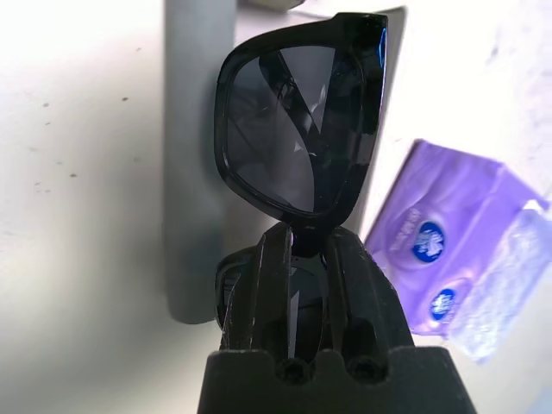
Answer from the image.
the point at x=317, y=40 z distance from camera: 9.8 cm.
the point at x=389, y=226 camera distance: 23.6 cm.
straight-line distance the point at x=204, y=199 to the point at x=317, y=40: 7.9 cm.
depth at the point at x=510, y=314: 21.3 cm.
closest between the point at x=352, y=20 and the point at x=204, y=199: The point at x=352, y=20.
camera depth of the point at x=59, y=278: 15.5 cm.
